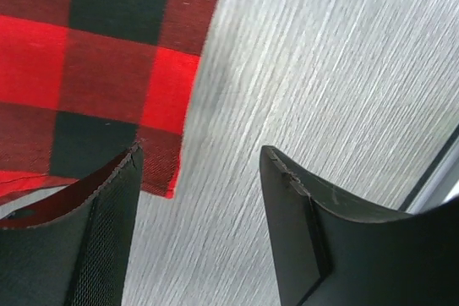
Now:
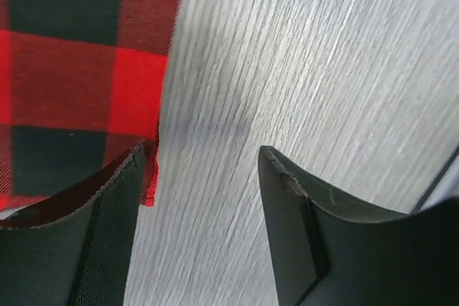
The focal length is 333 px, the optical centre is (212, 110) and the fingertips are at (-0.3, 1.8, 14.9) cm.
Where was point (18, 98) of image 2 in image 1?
[66, 87]
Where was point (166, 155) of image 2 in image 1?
[188, 146]
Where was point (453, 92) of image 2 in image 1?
[438, 101]
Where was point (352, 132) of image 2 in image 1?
[350, 132]
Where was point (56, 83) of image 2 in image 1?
[101, 75]
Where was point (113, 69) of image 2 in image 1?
[152, 66]
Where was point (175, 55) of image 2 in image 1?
[205, 56]
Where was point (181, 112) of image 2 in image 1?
[205, 108]
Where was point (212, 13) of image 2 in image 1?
[239, 22]
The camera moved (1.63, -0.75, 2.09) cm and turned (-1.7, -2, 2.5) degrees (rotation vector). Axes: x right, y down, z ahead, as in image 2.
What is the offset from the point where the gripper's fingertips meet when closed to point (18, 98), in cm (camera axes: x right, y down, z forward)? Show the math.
Same point in image 1: (66, 87)
Lens distortion: small
With the camera's turn undone = (66, 87) rotated by (1.7, 2, -2.5) degrees = (78, 84)
Parallax in x = 78 - 18 = 60 px
Pixels from centre = 78 - 212 = -134 px
Depth = (focal length * move right - pixels from centre * move ahead) / parallax = (333 * 1.63 - (-134) * 2.09) / 60 = (542.79 - (-280.06)) / 60 = 822.85 / 60 = 13.7 cm
Right of the camera = (x - centre x) * depth / focal length = (18 - 212) * 13.7 / 333 = -8.0 cm
Down from the camera = (y - centre y) * depth / focal length = (98 - 110) * 13.7 / 333 = -0.5 cm
From the fingertips = (right, down, depth) - fingertips = (-8.0, -0.5, 13.7) - (-0.3, 1.8, 14.9) = (-7.7, -2.3, -1.2) cm
Between the fingers? no
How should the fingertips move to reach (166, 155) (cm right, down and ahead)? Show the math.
Same point in image 1: (188, 146)
Lens distortion: small
With the camera's turn undone = (188, 146) rotated by (1.7, 2, -2.5) degrees = (201, 137)
Parallax in x = 201 - 166 = 35 px
Pixels from centre = 201 - 212 = -11 px
Depth = (focal length * move right - pixels from centre * move ahead) / parallax = (333 * 1.63 - (-11) * 2.09) / 35 = (542.79 - (-22.99)) / 35 = 565.78 / 35 = 16.2 cm
Right of the camera = (x - centre x) * depth / focal length = (166 - 212) * 16.2 / 333 = -2.2 cm
Down from the camera = (y - centre y) * depth / focal length = (155 - 110) * 16.2 / 333 = 2.2 cm
From the fingertips = (right, down, depth) - fingertips = (-2.2, 2.2, 16.2) - (-0.3, 1.8, 14.9) = (-1.9, 0.4, 1.3) cm
Between the fingers? maybe
